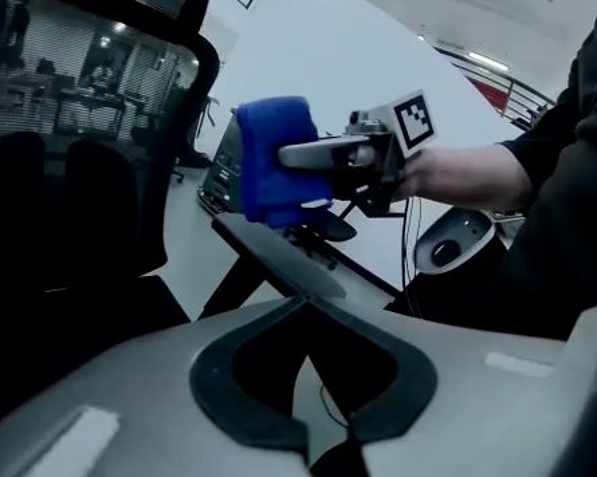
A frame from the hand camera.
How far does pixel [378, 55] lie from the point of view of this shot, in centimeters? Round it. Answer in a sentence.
Relative to the camera, pixel [378, 55] sits at a depth of 148 centimeters.
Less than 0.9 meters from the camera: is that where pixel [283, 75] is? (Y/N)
N
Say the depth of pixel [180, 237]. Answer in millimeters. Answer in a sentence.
The depth of pixel [180, 237] is 1486 millimeters.
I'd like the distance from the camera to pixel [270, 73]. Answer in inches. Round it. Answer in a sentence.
Seen from the camera, pixel [270, 73] lies at a depth of 83 inches.
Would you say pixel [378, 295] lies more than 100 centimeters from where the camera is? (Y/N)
Y
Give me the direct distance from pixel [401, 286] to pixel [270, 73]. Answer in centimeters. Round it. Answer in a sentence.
The direct distance between pixel [401, 286] and pixel [270, 73] works out to 307 centimeters.
